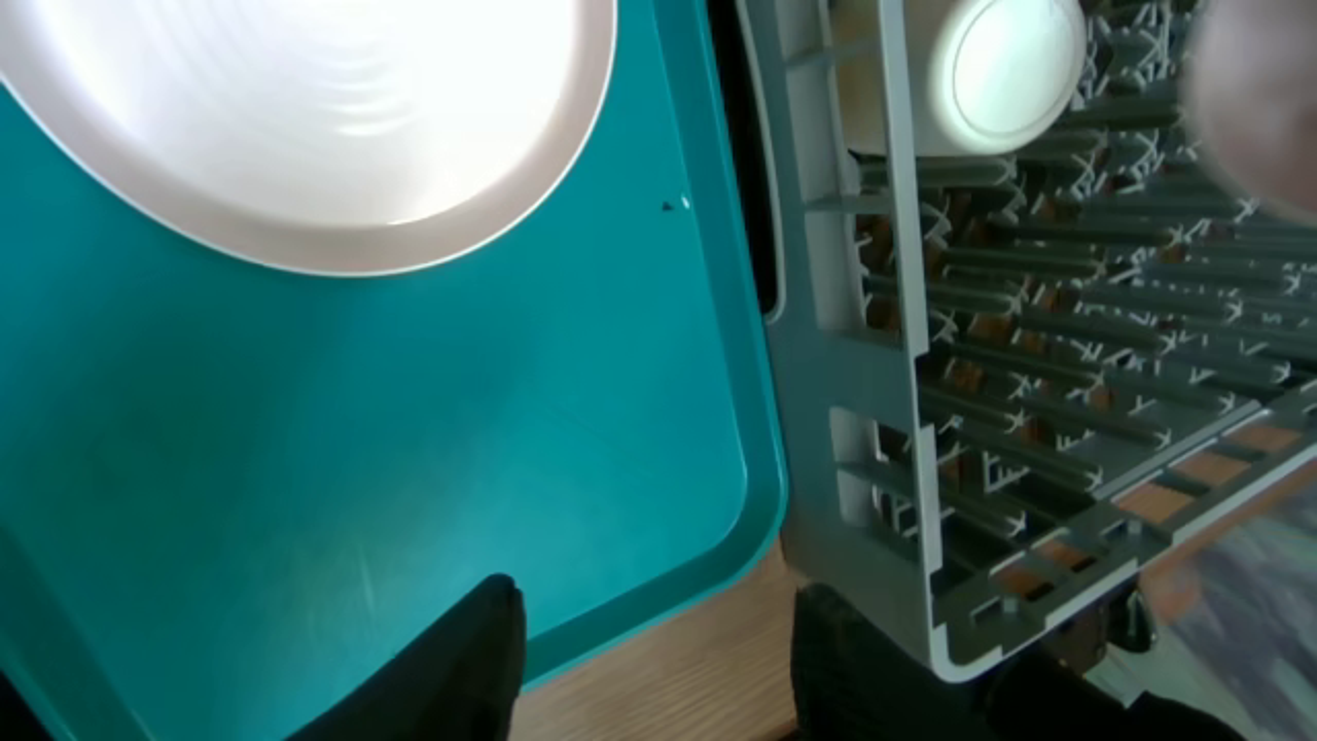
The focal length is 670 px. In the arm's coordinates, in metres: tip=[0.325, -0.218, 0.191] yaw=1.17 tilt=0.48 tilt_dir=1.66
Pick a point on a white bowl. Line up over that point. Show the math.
White bowl: pixel (340, 134)
Spot straight below the gripper: (451, 349)
Offset right in the picture ~ -0.034 m
Offset up in the picture ~ 0.080 m
Picture right, in the arm's axes = (cos(yaw), sin(yaw)) = (cos(1.17), sin(1.17)) = (0.390, 0.921)
Picture up, in the arm's axes = (-sin(yaw), cos(yaw)) = (-0.921, 0.390)
Move = offset right * picture right + offset up * picture up = -0.034 * (0.390, 0.921) + 0.080 * (-0.921, 0.390) = (-0.087, 0.000) m
Goal = tip + move = (0.325, -0.218) + (-0.087, 0.000) = (0.238, -0.218) m
Distance to move = sqrt((-0.087)**2 + 0.000**2) = 0.087 m
Lined up before the move (within 0.02 m)? 0.087 >= 0.02, so no
